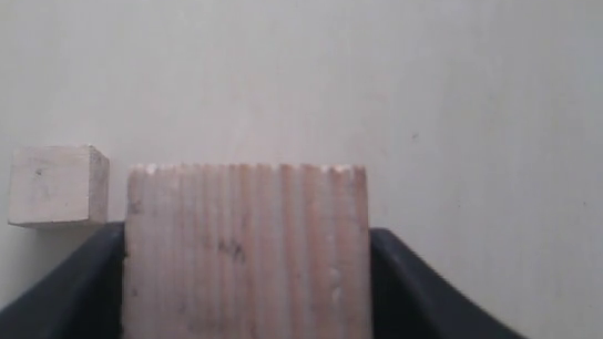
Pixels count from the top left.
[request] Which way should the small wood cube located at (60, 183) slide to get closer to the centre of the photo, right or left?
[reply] right
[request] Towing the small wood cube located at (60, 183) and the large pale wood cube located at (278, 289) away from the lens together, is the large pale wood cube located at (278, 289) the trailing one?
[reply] yes
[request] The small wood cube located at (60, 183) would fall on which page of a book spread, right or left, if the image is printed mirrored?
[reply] right
